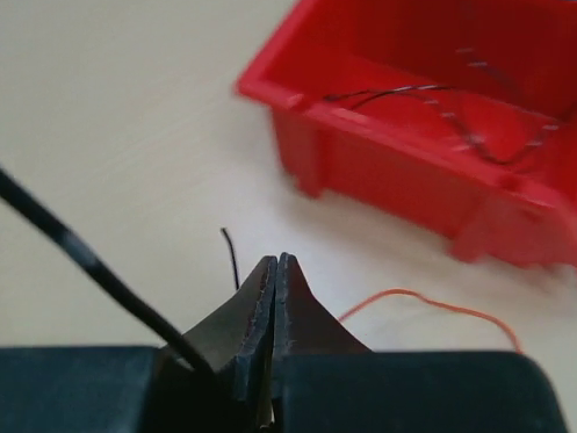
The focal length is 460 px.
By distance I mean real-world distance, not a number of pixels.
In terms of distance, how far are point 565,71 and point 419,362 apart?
0.268 meters

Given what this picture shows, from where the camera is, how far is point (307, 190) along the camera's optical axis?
10.29 inches

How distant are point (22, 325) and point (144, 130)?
0.442ft

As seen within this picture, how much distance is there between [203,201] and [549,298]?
0.630 feet

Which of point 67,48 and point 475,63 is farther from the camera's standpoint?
point 67,48

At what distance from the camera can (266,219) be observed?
261 mm

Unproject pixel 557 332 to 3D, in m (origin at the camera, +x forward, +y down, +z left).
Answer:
(0.219, 0.056, -0.130)

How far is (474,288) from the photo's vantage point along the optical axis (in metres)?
0.232

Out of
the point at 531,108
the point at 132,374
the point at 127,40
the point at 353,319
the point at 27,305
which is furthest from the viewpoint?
the point at 127,40

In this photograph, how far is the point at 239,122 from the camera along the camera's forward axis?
293 mm

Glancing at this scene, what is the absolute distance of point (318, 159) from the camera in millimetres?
230

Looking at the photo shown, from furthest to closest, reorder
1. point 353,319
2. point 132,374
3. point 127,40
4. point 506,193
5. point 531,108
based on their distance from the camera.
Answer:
1. point 127,40
2. point 531,108
3. point 353,319
4. point 506,193
5. point 132,374

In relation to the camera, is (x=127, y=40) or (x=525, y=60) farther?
(x=127, y=40)

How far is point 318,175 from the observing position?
244 mm

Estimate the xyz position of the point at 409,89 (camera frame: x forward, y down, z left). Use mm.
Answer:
(289, -80, -77)

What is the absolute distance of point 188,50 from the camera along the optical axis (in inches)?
12.87

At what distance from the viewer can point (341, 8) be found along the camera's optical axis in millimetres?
256

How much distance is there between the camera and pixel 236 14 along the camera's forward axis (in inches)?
13.34

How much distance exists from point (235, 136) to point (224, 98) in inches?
1.31

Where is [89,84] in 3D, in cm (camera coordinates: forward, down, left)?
(32.1, -9.3, 14.0)

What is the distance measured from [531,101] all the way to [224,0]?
0.755ft

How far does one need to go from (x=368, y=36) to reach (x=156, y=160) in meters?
0.154
